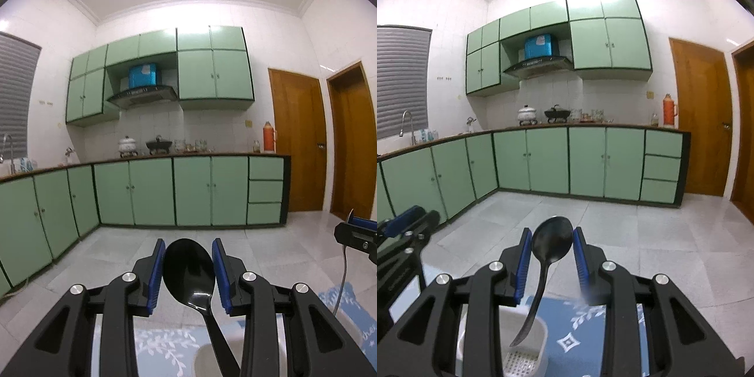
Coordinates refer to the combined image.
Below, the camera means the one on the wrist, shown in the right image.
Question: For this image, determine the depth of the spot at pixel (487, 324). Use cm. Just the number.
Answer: 4.0

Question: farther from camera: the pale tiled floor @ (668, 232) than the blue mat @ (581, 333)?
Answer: yes

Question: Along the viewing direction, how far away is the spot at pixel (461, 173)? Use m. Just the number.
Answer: 1.544

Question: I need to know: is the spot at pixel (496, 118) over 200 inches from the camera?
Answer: no

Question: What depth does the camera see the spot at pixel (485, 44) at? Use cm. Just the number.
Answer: 159.8

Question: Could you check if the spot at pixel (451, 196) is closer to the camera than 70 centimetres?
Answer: no

